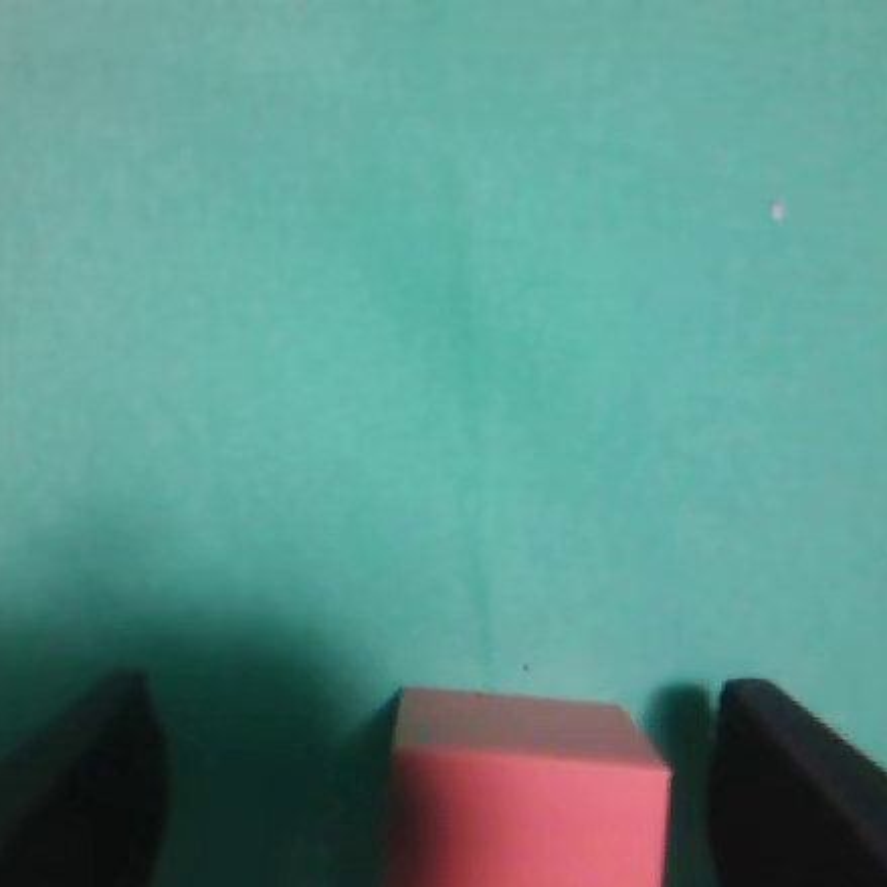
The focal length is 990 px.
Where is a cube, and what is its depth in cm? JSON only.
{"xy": [528, 799], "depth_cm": 10.6}
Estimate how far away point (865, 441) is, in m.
0.139
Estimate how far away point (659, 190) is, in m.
0.142
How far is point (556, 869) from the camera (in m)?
0.105
